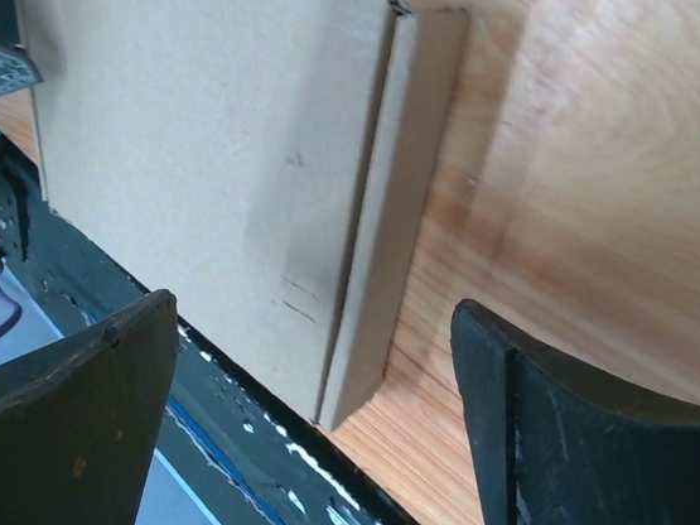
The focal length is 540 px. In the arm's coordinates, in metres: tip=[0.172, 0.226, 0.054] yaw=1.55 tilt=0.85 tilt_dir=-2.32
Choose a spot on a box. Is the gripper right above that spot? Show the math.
Box: at (241, 94)
Where the gripper would land: (332, 295)
Offset right in the picture ≈ -0.033 m
Offset up in the picture ≈ 0.053 m
Picture right, in the arm's axes = (cos(yaw), sin(yaw)) = (cos(1.55), sin(1.55)) = (0.021, 1.000)
Picture up, in the arm's axes = (-sin(yaw), cos(yaw)) = (-1.000, 0.021)
Move = offset right · picture right + offset up · picture up = -0.033 · (0.021, 1.000) + 0.053 · (-1.000, 0.021) = (-0.054, -0.032) m
Goal = tip + move = (0.172, 0.226) + (-0.054, -0.032) = (0.118, 0.194) m
Length of the move = √((-0.054)² + (-0.032)²) = 0.063 m
Lined up (within 0.02 m)? 0.063 ≥ 0.02, so no
